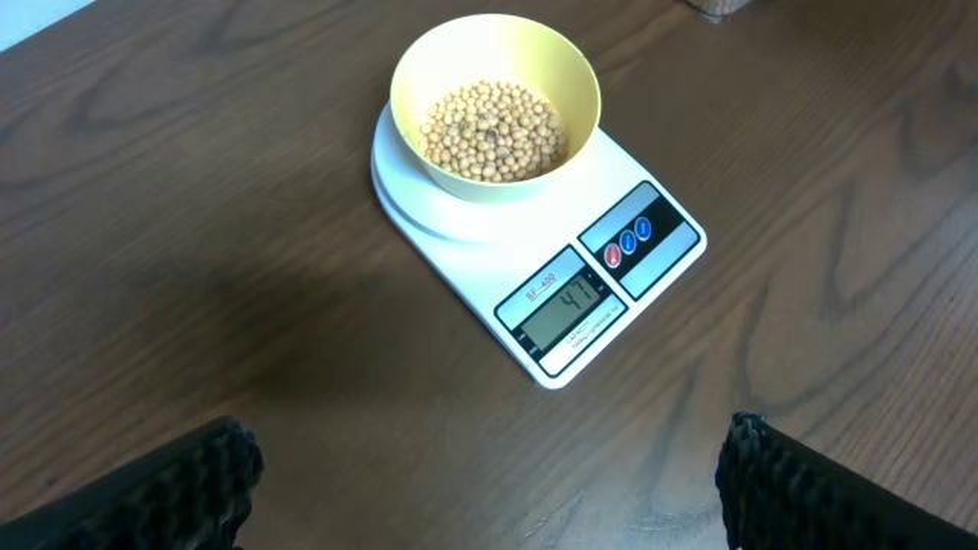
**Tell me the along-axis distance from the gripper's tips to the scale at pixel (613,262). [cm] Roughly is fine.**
22

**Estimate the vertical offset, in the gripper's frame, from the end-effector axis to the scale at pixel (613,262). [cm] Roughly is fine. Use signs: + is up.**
-6

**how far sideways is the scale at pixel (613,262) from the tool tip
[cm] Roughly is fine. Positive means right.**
8

